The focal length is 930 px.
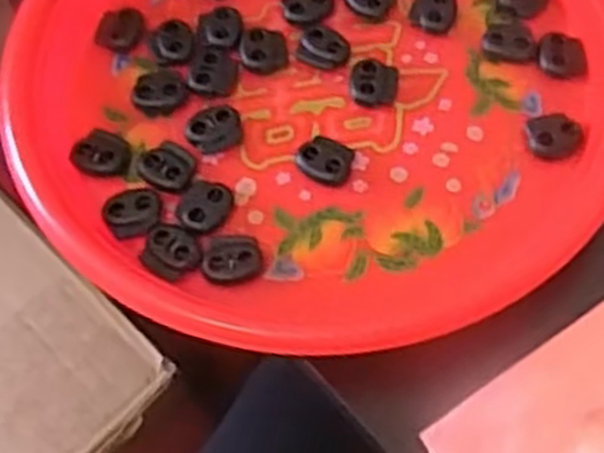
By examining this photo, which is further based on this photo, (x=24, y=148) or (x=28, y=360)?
(x=28, y=360)

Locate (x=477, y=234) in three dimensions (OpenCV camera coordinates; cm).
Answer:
(6.5, 0.3, 33.8)

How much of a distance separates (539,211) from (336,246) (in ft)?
0.247

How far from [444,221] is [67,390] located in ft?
1.109

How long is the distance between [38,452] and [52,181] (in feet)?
0.939

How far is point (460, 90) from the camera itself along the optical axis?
0.367m

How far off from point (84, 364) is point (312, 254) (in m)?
0.307

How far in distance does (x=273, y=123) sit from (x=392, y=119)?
4.7 centimetres

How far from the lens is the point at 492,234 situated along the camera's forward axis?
1.100 ft

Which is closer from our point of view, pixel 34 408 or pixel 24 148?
pixel 24 148

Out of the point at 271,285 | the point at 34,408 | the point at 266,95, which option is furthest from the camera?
the point at 34,408

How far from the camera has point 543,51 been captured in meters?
0.365

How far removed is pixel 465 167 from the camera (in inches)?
13.79

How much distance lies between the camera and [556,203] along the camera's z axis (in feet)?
1.093

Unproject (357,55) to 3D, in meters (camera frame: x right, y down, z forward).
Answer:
(0.023, -0.070, 0.375)

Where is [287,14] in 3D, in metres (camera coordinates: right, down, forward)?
(-0.005, -0.090, 0.385)

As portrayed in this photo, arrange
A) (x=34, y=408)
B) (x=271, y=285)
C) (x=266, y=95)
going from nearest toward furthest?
(x=271, y=285) < (x=266, y=95) < (x=34, y=408)

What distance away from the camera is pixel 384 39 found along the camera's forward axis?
0.379m

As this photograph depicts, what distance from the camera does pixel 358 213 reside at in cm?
34.4

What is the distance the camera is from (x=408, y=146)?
1.170 ft

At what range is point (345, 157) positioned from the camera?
13.89 inches

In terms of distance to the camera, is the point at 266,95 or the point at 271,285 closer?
the point at 271,285

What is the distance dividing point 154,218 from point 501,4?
170mm
